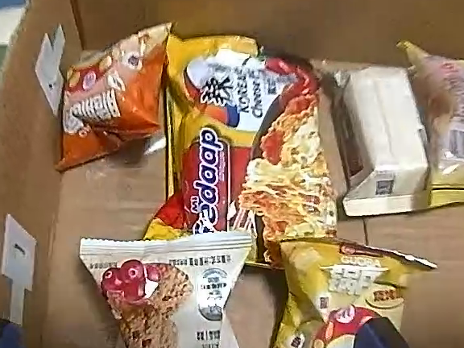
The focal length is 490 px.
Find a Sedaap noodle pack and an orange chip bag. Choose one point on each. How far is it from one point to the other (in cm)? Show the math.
Sedaap noodle pack: at (238, 147), depth ~ 27.7 cm
Orange chip bag: at (109, 108), depth ~ 26.7 cm
Difference in the image plane ~ 7.5 cm
Depth difference = 27.7 - 26.7 = 1.0 cm
Straight-line distance = sqrt(difference in the image plane**2 + depth difference**2) = sqrt(7.5**2 + 1.0**2) = 7.6 cm
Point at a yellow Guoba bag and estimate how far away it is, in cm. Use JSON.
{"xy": [337, 309], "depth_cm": 24.7}
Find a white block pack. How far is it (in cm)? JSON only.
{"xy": [383, 141], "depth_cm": 29.4}
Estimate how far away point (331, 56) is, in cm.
34.3
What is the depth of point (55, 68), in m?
0.291
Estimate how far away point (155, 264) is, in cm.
23.5
